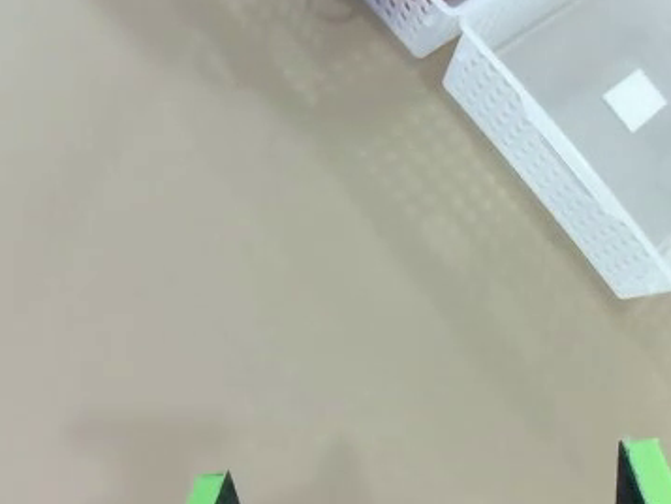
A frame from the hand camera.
<question>how far the spot at <478, 311> from the spot at <420, 275>
Report lengths in cm. A rough figure will do. Spell it out.</question>
<answer>Four centimetres</answer>
<question>does the spot at <307, 363> sit further than 59 centimetres away from the lens</question>
<answer>No</answer>
<question>Tell me the distance from the viewpoint to the spot at <138, 442>. Report lengths in cm. A rough figure will do. Spell it out.</question>
<answer>Thirty-six centimetres</answer>
<question>How far back from the lens is the spot at <352, 478> in cm? A rough figure will do. Spell it out.</question>
<answer>Thirty-seven centimetres</answer>
<question>From the spot at <352, 478>, how far is the spot at <320, 337> in cm? A rough figure will do. Spell it out.</question>
<answer>Eight centimetres</answer>
